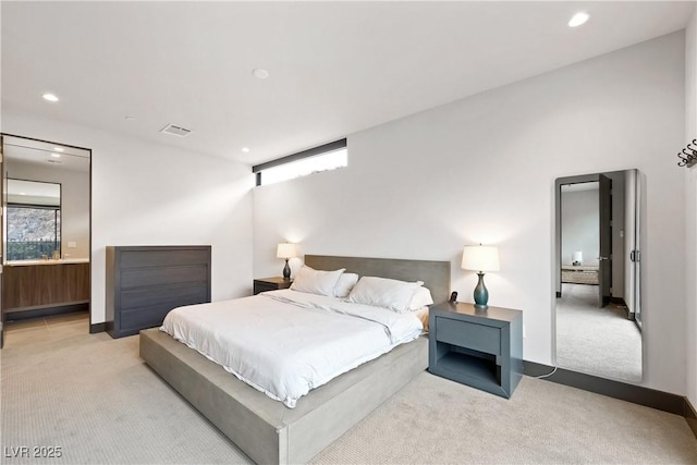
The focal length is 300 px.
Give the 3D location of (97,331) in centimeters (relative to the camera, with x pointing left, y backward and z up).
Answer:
(349, -413, -138)

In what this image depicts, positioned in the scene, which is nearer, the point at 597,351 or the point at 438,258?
the point at 597,351

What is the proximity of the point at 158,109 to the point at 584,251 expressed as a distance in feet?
15.5

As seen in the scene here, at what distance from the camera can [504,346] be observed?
243 centimetres

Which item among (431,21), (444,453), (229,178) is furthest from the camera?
(229,178)

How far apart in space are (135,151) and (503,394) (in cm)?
554

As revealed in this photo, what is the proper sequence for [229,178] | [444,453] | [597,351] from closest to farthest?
[444,453] < [597,351] < [229,178]

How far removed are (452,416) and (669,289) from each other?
74.7 inches

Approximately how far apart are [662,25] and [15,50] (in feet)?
16.3

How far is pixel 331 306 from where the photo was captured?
3133 millimetres

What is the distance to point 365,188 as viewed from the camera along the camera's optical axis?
4.12m

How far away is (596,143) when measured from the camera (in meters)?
2.54

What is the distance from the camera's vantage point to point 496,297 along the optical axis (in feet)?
9.91

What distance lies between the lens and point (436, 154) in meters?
3.46

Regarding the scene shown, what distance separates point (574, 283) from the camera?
2.66 meters

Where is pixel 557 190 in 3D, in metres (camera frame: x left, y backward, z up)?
(-1.91, -2.72, 0.39)

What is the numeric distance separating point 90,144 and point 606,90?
5.93m

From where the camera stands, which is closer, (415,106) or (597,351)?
(597,351)

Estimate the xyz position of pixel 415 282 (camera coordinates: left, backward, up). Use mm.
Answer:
(-790, -3504, -591)

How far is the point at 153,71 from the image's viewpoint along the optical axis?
106 inches

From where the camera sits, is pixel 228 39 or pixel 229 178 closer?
pixel 228 39

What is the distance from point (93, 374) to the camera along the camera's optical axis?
284 cm

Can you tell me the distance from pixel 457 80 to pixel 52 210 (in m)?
6.97
